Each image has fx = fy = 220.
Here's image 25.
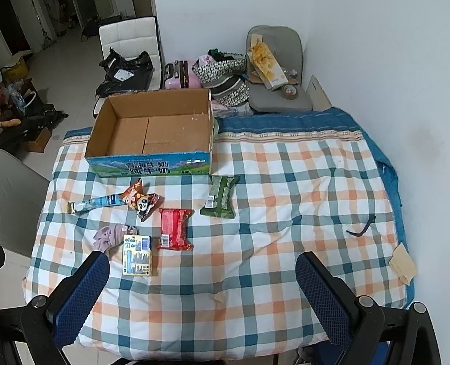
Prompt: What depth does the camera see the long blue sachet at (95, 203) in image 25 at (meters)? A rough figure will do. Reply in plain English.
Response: Seen from the camera, the long blue sachet at (95, 203) in image 25 lies at a depth of 0.57 m.

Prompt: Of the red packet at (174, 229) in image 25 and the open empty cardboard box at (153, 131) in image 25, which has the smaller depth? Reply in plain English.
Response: Between the red packet at (174, 229) in image 25 and the open empty cardboard box at (153, 131) in image 25, the one closer to the camera is the red packet.

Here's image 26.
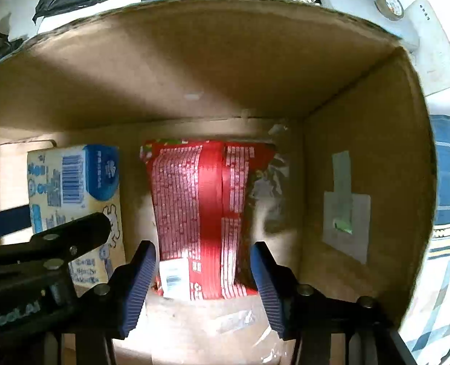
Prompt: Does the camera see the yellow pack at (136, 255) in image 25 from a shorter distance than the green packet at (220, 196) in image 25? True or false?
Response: true

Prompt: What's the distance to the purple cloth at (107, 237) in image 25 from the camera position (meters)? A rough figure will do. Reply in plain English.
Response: The distance from the camera to the purple cloth at (107, 237) in image 25 is 0.53 m.

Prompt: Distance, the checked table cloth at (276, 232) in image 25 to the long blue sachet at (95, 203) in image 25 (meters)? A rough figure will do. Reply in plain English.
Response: A string stretched from the checked table cloth at (276, 232) in image 25 to the long blue sachet at (95, 203) in image 25 would measure 0.52 m.

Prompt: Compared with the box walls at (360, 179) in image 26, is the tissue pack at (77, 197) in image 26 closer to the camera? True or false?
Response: false

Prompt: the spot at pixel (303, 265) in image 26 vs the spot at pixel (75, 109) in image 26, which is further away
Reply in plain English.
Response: For the spot at pixel (303, 265) in image 26 versus the spot at pixel (75, 109) in image 26, the deeper object is the spot at pixel (303, 265) in image 26.

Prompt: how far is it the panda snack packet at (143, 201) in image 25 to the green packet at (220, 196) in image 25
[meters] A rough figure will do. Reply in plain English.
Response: In the real scene, the panda snack packet at (143, 201) in image 25 and the green packet at (220, 196) in image 25 are separated by 0.21 m, point to point.

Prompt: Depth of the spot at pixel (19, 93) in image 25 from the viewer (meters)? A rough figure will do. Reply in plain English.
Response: The range from the camera to the spot at pixel (19, 93) in image 25 is 1.38 m.

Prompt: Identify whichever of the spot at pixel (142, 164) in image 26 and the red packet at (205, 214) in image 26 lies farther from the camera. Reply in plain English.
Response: Of the spot at pixel (142, 164) in image 26 and the red packet at (205, 214) in image 26, the more distant from the viewpoint is the spot at pixel (142, 164) in image 26.

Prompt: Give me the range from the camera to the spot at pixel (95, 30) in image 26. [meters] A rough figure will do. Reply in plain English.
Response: The distance from the camera to the spot at pixel (95, 30) in image 26 is 0.05 m.

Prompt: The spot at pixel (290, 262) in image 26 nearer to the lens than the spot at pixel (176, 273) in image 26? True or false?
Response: false

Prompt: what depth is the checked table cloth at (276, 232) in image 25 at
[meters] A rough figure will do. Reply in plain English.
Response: The checked table cloth at (276, 232) in image 25 is at a depth of 0.59 m.

